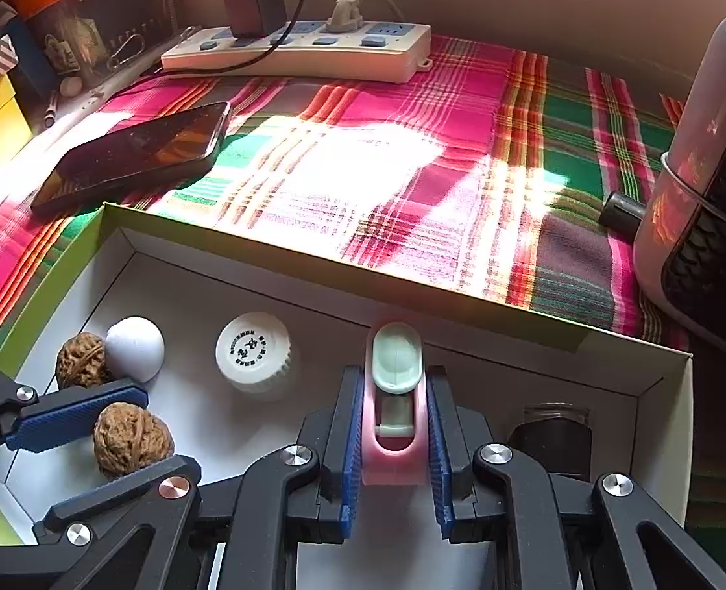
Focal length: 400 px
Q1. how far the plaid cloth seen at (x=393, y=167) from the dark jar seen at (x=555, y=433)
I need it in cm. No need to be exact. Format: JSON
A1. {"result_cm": 15}

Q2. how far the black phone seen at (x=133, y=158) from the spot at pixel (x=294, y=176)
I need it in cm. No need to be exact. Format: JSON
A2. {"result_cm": 12}

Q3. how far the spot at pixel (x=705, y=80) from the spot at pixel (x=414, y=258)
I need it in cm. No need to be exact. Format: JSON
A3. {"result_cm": 13}

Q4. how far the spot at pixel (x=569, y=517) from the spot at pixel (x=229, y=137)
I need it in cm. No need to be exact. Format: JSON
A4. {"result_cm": 26}

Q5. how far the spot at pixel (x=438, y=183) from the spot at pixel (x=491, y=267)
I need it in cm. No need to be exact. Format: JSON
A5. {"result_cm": 6}

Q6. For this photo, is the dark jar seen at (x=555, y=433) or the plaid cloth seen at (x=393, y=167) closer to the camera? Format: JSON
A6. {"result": "dark jar"}

